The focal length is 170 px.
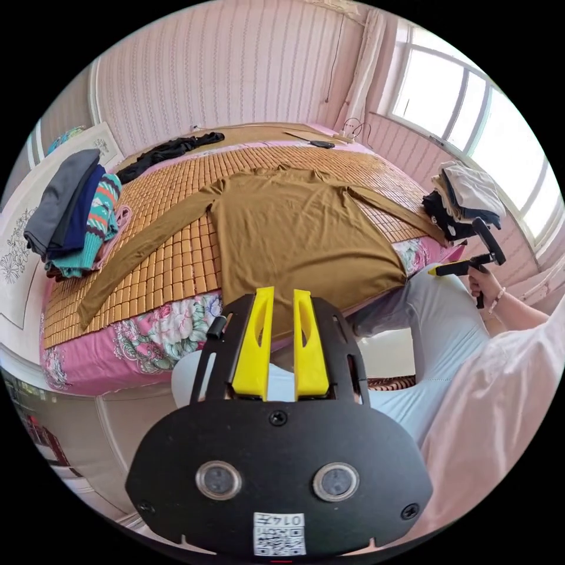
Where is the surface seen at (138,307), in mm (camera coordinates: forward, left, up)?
(279, 328, -42)

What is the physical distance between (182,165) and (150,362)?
900 mm

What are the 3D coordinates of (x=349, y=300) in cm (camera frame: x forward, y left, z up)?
(36.9, -14.8, -2.8)

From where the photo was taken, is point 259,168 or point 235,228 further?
point 259,168

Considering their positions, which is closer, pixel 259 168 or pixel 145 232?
pixel 145 232

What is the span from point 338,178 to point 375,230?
1.123 feet

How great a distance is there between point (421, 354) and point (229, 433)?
0.451 meters

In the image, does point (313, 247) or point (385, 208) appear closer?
point (313, 247)

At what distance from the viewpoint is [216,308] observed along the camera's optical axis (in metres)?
0.304

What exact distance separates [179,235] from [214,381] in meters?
0.435

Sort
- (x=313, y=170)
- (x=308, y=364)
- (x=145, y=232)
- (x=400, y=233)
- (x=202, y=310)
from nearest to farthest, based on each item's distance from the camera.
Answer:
(x=308, y=364)
(x=202, y=310)
(x=145, y=232)
(x=400, y=233)
(x=313, y=170)

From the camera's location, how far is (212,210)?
1.366 ft

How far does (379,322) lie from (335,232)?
1.128ft

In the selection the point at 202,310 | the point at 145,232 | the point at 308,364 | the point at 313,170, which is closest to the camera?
the point at 308,364

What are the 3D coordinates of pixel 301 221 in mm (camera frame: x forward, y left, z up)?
(433, -44, 184)

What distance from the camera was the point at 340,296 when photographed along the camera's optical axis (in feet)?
1.186

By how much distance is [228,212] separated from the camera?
16.72 inches

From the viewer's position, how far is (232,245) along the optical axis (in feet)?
1.220

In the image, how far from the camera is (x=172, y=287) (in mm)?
306

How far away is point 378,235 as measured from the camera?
0.442 meters

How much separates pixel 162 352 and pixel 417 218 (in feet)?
3.206

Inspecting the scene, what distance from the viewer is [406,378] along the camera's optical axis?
0.304 metres

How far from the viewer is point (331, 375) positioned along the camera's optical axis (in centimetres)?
6.5
